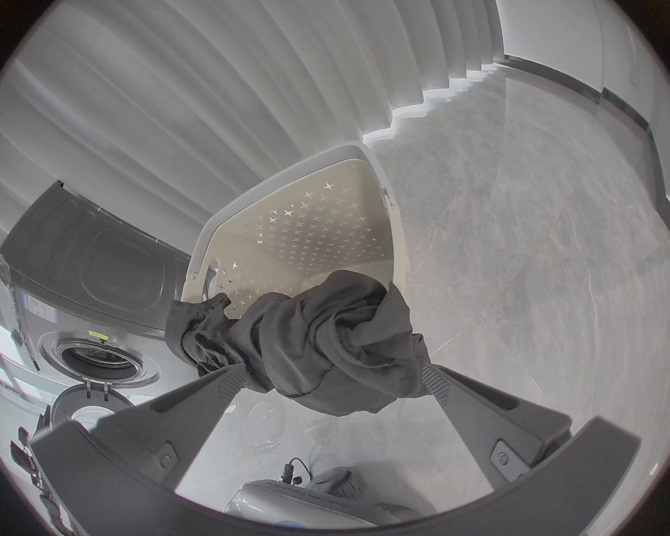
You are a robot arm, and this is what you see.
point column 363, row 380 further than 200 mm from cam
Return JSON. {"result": false}
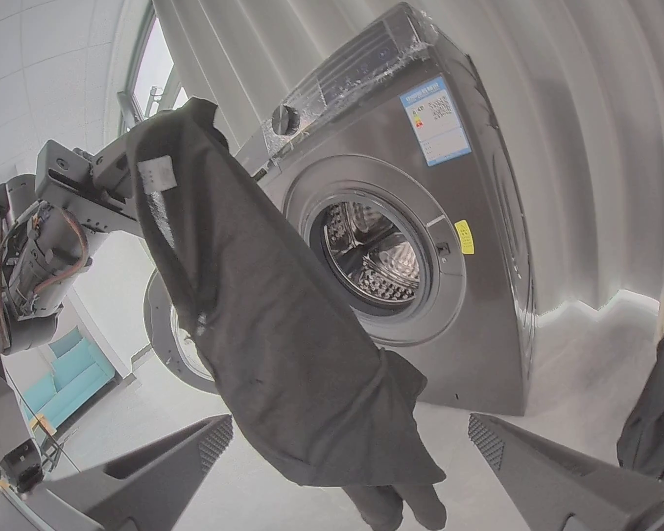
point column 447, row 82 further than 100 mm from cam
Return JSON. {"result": true}
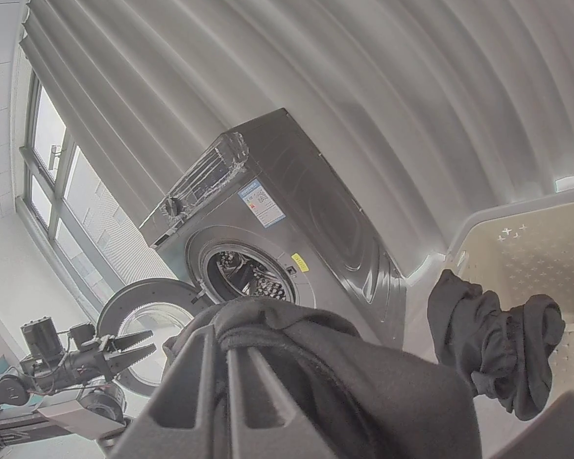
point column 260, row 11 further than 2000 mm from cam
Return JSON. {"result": false}
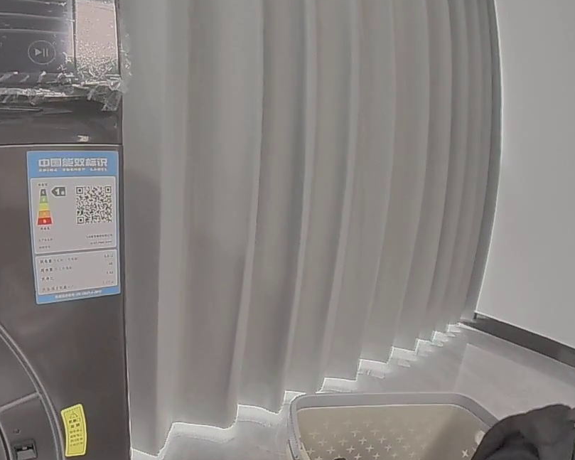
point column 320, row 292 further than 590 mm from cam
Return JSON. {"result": true}
